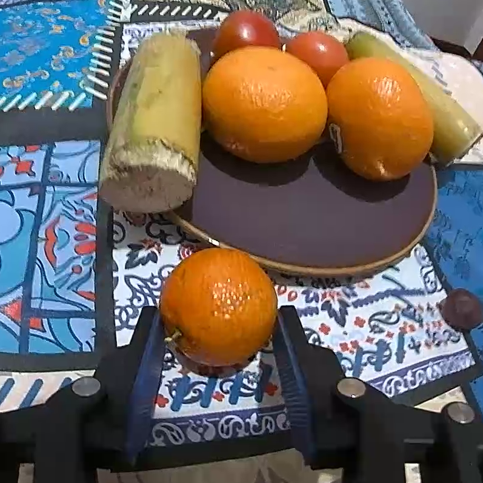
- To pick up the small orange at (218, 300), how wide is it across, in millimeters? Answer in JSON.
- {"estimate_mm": 35}
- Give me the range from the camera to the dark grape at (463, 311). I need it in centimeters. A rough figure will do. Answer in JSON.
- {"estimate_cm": 15}
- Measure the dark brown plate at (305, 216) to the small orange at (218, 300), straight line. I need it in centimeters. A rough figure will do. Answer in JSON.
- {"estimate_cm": 9}
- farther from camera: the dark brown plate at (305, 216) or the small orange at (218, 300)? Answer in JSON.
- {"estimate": "dark brown plate"}
